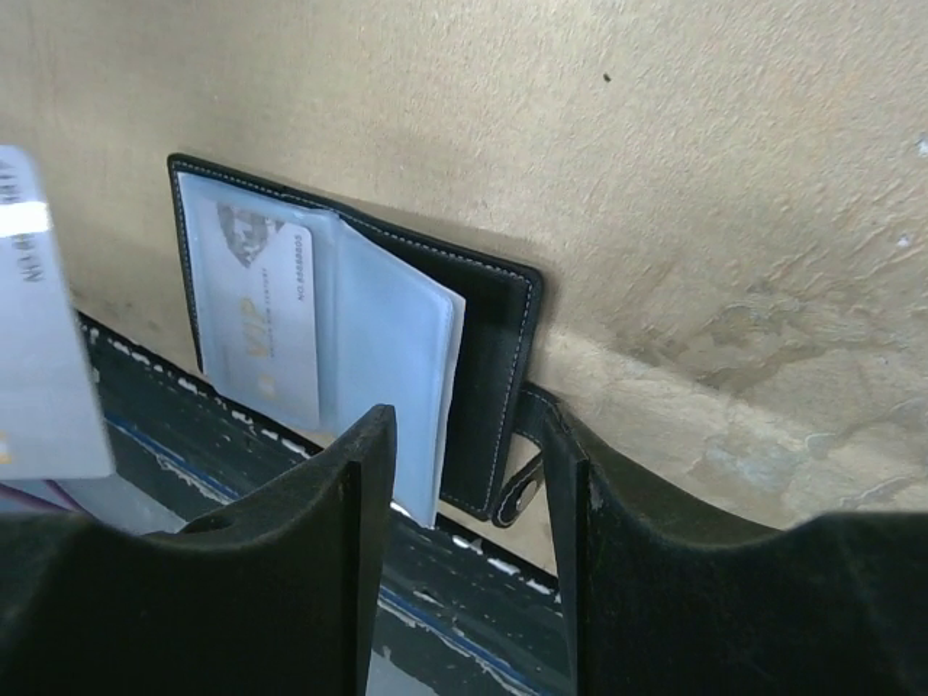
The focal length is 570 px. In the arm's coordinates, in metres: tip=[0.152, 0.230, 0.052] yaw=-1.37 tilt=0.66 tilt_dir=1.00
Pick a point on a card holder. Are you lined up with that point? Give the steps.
Card holder: at (498, 289)
Where the gripper would land if lowered vertically: (527, 361)
Offset right in the picture ≈ -0.010 m
Offset up in the picture ≈ 0.023 m
Picture right, in the arm's axes = (cos(yaw), sin(yaw)) = (cos(-1.37), sin(-1.37)) = (0.199, -0.980)
Picture up, in the arm's axes = (-sin(yaw), cos(yaw)) = (0.980, 0.199)
Move = offset right × picture right + offset up × picture up = -0.010 × (0.199, -0.980) + 0.023 × (0.980, 0.199) = (0.021, 0.014) m
New position = tip + move = (0.152, 0.230) + (0.021, 0.014) = (0.173, 0.244) m
Distance to move = √(0.021² + 0.014²) = 0.025 m
Lined up (within 0.02 m)? 0.025 ≥ 0.02, so no
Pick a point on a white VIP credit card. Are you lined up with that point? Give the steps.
White VIP credit card: at (52, 431)
Where the gripper would land if lowered vertically: (527, 361)
Offset right in the picture ≈ -0.062 m
Offset up in the picture ≈ 0.015 m, after correcting for the viewing angle (in raw pixels, the point is below the landing spot)
Picture right, in the arm's axes = (cos(yaw), sin(yaw)) = (cos(-1.37), sin(-1.37)) = (0.199, -0.980)
Picture up, in the arm's axes = (-sin(yaw), cos(yaw)) = (0.980, 0.199)
Move = offset right × picture right + offset up × picture up = -0.062 × (0.199, -0.980) + 0.015 × (0.980, 0.199) = (0.002, 0.064) m
New position = tip + move = (0.152, 0.230) + (0.002, 0.064) = (0.154, 0.294) m
Distance to move = √(0.002² + 0.064²) = 0.064 m
Lined up (within 0.02 m)? 0.064 ≥ 0.02, so no
